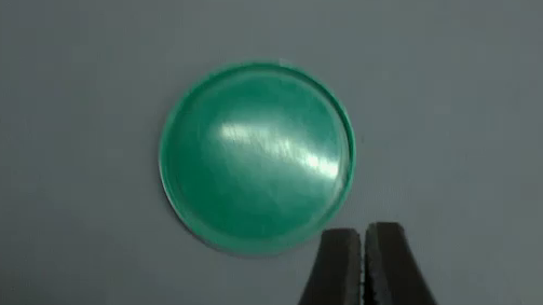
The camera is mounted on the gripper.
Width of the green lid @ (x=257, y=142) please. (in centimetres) 9.0
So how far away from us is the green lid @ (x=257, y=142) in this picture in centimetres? 30.2
